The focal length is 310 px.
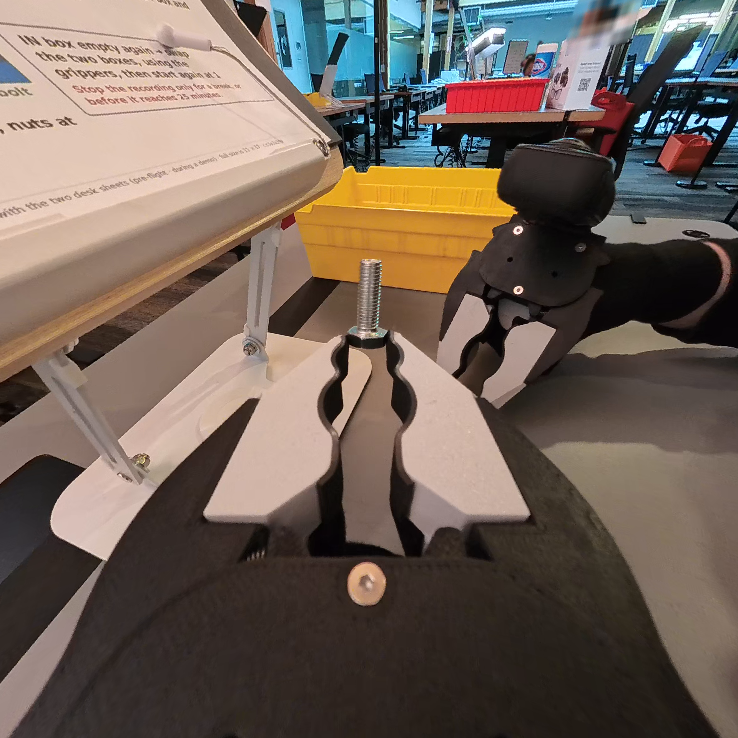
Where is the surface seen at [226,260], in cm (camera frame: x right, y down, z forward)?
(-102.7, -77.8, 222.6)

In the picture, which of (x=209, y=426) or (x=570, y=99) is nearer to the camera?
(x=209, y=426)

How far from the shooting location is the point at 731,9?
407.0cm

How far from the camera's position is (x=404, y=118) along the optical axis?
4.875 m

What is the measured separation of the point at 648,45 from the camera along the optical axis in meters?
4.485

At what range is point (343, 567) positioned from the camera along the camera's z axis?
0.168 ft

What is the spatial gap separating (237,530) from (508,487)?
57mm

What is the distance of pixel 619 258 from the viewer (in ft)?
0.733

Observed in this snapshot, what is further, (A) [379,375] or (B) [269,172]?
(A) [379,375]

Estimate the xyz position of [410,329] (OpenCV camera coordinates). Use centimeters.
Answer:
(4.7, -4.5, 34.9)

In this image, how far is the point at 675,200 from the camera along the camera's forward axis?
109.61 inches

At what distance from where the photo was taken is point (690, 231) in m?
0.513

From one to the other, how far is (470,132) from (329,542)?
72.31 inches

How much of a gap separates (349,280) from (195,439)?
282mm

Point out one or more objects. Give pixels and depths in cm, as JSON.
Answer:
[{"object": "slanted instruction board", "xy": [140, 120], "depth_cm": 13.4}, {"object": "yellow bin", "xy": [399, 231], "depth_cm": 35.5}, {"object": "silver bolt", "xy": [369, 295], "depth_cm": 13.1}]

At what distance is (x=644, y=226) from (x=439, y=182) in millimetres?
370

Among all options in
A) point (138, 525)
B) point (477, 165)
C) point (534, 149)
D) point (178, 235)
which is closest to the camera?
point (138, 525)

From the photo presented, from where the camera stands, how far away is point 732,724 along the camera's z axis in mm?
132
